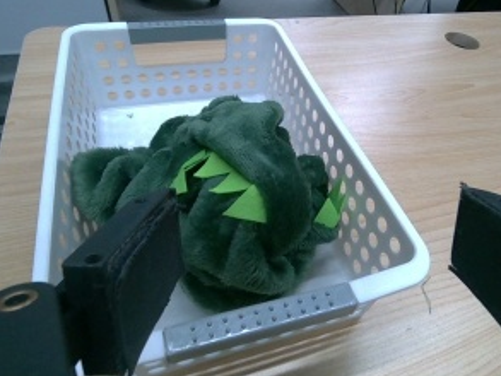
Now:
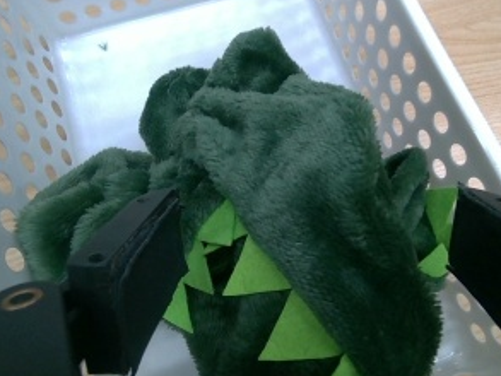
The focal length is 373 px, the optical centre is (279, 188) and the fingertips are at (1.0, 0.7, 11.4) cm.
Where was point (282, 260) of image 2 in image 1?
[228, 148]
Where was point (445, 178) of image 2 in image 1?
[338, 178]
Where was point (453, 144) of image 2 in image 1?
[347, 165]
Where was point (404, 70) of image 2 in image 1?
[319, 130]
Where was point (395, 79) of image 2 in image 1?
[310, 129]
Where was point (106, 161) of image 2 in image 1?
[128, 149]
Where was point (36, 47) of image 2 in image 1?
[90, 105]
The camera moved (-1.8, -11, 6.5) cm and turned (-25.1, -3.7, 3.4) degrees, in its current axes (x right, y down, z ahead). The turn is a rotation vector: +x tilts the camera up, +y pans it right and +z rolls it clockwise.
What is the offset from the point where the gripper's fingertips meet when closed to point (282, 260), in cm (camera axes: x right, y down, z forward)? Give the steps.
In image 1: (228, 148)
Lens distortion: small
Without the rotation = (228, 148) rotated by (25.1, 3.7, -3.4) degrees = (239, -34)
Shift in y = -34 - 260 = -294 px
Pixels from centre = -34 - 188 = -222 px
Depth = (focal length · move down - pixels from centre · move ahead) / shift = (373 · (-11) - (-222) · 6.5) / (-294) = (-4103 - (-1443)) / (-294) = -2660 / (-294) = 9.0 cm
Right of the camera = (x - centre x) · depth / focal length = (282 - 279) · 9.0 / 373 = 0.1 cm
Down from the camera = (y - centre y) · depth / focal length = (260 - 188) · 9.0 / 373 = 1.7 cm
Offset = (right, down, depth) - fingertips = (0.1, 1.7, 9.0) - (1.0, 0.7, 11.4) = (-0.9, 1.0, -2.4) cm
Between the fingers? maybe
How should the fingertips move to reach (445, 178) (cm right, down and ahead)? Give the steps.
In image 1: (338, 178)
Lens distortion: small
Without the rotation = (338, 178) rotated by (25.1, 3.7, -3.4) degrees = (366, -5)
Shift in y = -5 - 178 = -183 px
Pixels from centre = -5 - 188 = -193 px
Depth = (focal length · move down - pixels from centre · move ahead) / shift = (373 · (-11) - (-193) · 6.5) / (-183) = (-4103 - (-1254.5)) / (-183) = -2848.5 / (-183) = 15.6 cm
Right of the camera = (x - centre x) · depth / focal length = (445 - 279) · 15.6 / 373 = 6.9 cm
Down from the camera = (y - centre y) · depth / focal length = (178 - 188) · 15.6 / 373 = -0.4 cm
Offset = (right, down, depth) - fingertips = (6.9, -0.4, 15.6) - (1.0, 0.7, 11.4) = (5.9, -1.1, 4.2) cm
Between the fingers? no
